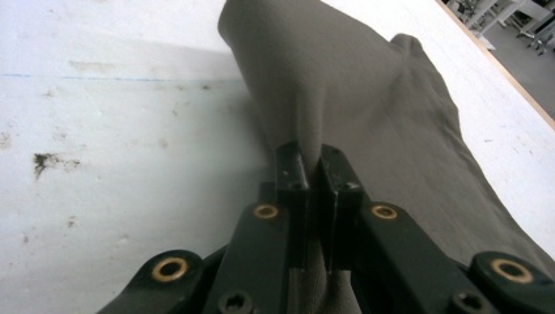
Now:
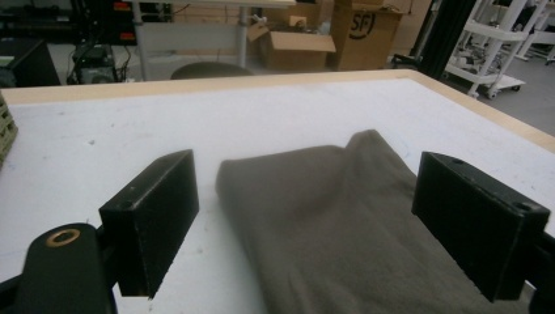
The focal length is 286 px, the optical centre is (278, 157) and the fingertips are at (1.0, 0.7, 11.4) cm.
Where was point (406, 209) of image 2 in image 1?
[437, 147]
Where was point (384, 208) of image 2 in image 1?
[413, 138]
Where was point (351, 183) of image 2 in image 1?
[382, 95]
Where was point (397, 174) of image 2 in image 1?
[437, 101]
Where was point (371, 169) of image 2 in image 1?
[407, 85]
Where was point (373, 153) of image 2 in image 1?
[412, 67]
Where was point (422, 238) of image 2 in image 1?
[451, 186]
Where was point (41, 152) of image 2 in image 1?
out of view
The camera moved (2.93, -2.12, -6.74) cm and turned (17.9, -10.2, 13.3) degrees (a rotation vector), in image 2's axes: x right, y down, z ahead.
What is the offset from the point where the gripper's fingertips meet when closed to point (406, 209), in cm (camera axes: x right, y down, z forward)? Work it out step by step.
Match in image 1: (437, 147)
Lens distortion: small
Without the rotation = (437, 147) rotated by (-17.9, 10.2, -13.3) degrees = (519, 193)
Parallax in x = 519 - 406 = 113 px
Pixels from centre = 519 - 278 = 241 px
Depth = (focal length * move right - pixels from centre * move ahead) / parallax = (286 * 2.93 - 241 * (-6.74)) / 113 = (837.98 - (-1624.34)) / 113 = 2462.32 / 113 = 21.8 cm
Right of the camera = (x - centre x) * depth / focal length = (406 - 278) * 21.8 / 286 = 9.8 cm
Down from the camera = (y - centre y) * depth / focal length = (209 - 157) * 21.8 / 286 = 4.0 cm
Offset = (right, down, depth) - fingertips = (9.8, 4.0, 21.8) - (1.0, 0.7, 11.4) = (8.8, 3.3, 10.4) cm
Would closing now pinch that exact spot? no
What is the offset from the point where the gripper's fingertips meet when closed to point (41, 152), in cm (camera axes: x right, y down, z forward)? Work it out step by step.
Match in image 1: out of view, so can't triangulate
Depth by eye ~ 24.6 cm
Right of the camera ~ -20.7 cm
Down from the camera ~ -0.5 cm
Offset = (right, down, depth) - fingertips = (-20.7, -0.5, 24.6) - (1.0, 0.7, 11.4) = (-21.7, -1.2, 13.2) cm
Would closing now pinch that exact spot? no
